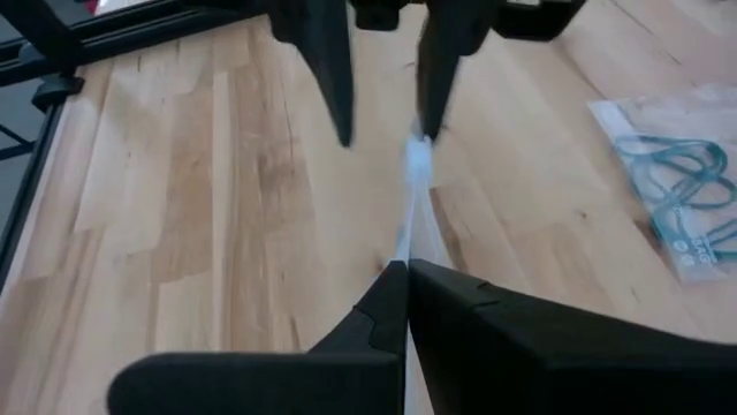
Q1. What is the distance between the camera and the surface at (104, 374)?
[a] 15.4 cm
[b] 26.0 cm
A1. b

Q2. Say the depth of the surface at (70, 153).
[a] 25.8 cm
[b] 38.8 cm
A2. b

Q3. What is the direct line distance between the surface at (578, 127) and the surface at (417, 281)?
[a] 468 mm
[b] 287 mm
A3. b

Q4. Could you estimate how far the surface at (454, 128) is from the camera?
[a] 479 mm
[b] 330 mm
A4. b

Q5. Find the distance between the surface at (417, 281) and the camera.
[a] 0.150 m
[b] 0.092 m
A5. b

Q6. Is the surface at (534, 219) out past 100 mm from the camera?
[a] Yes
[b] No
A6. a

